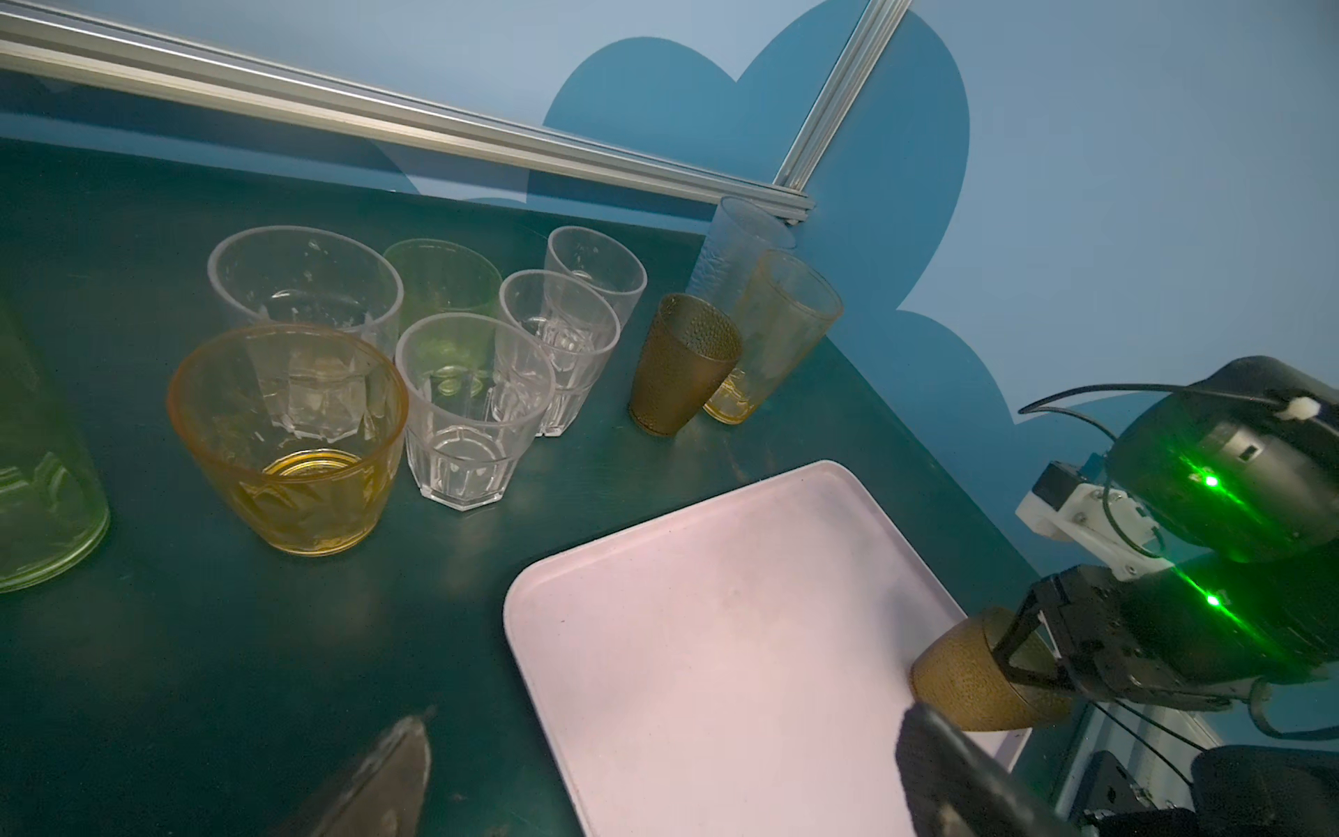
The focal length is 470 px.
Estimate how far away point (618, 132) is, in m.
0.561
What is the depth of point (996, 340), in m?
0.583
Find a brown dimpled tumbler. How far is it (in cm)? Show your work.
Pixel: (690, 350)
Edge pixels: (641, 353), (720, 383)
Apparent span = √((720 - 641)² + (383 - 353)²) = 85 px
True span ≈ 6.5 cm
Depth = focal length × true span / apparent span = 470 × 6.5 / 85 = 35.9 cm
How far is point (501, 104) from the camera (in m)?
0.474
